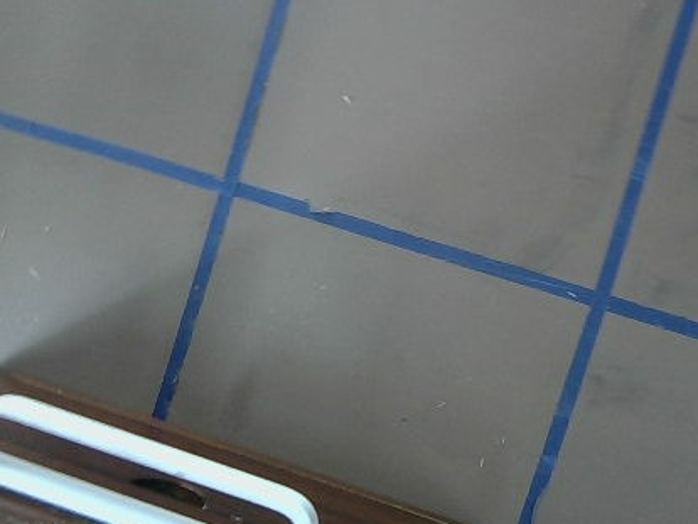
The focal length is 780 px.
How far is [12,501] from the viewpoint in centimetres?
33.7

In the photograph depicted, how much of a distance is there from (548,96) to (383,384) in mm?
205

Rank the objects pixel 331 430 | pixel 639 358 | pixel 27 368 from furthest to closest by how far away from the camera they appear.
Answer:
1. pixel 27 368
2. pixel 331 430
3. pixel 639 358

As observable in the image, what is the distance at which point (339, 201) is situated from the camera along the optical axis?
0.496 m

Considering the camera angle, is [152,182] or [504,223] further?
[152,182]

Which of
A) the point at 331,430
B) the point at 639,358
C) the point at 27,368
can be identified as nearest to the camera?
the point at 639,358

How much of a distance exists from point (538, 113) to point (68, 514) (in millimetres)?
337

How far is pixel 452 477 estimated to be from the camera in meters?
0.480

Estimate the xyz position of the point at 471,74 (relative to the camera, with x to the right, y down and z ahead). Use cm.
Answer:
(7.5, -11.5, 48.3)

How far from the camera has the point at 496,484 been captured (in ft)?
1.557

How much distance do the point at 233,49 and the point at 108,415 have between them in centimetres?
24.3

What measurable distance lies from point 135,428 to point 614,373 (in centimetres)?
29.3

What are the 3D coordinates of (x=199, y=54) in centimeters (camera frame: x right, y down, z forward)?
(-9.5, -13.2, 51.5)

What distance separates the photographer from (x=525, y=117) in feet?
1.563

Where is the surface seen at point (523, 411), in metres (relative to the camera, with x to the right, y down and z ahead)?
(0.107, 0.092, 0.473)

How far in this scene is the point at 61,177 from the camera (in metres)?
0.530

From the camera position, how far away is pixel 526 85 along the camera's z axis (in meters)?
0.477

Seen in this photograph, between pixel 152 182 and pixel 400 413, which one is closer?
pixel 400 413

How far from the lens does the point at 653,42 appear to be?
464mm

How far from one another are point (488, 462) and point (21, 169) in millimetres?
358

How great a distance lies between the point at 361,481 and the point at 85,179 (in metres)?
0.265

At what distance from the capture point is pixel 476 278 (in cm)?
48.0

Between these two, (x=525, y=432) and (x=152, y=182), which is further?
(x=152, y=182)
